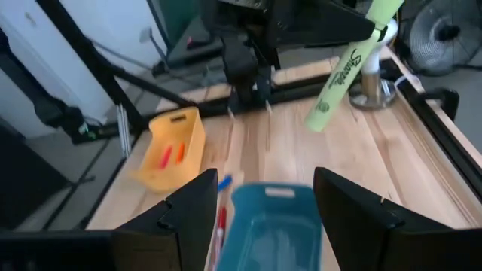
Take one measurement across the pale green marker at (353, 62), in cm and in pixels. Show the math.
Real size ≈ 1.7 cm
Edge pixels: (342, 55), (361, 67)
Size in the image = sqrt((361 - 342)^2 + (67 - 55)^2) = 22 px
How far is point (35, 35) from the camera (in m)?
2.170
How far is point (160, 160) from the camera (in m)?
0.627
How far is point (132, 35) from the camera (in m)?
2.676
